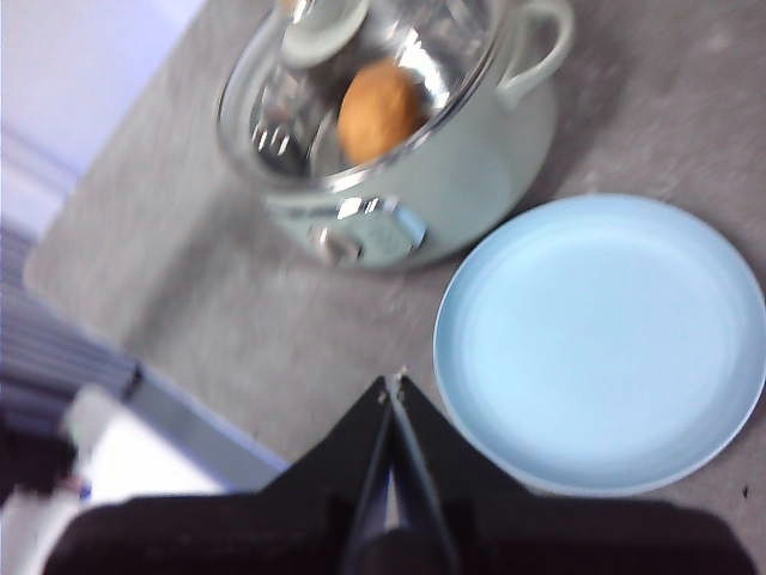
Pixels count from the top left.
- How far to the left or right of where the gripper is pointing is the plate at x=599, y=340? A rough figure will do.
- right 0.14 m
- how far do I still have to push forward to be even with the plate at x=599, y=340
A rough figure will do.
- 0.20 m
